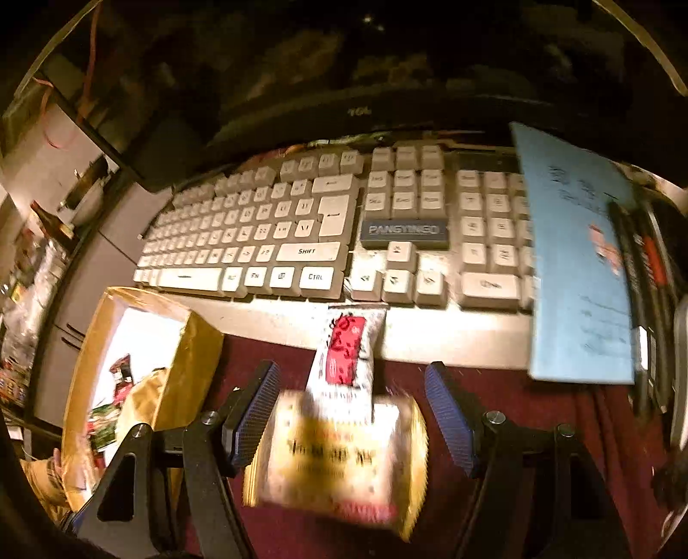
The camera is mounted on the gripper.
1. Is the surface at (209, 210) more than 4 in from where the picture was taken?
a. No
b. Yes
b
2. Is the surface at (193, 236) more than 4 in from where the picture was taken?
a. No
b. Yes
b
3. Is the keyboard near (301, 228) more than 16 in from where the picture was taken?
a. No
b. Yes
a
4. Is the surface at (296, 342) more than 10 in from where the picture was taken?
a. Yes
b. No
b
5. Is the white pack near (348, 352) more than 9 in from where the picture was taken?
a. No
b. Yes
a
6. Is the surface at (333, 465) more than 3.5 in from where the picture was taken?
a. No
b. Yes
b
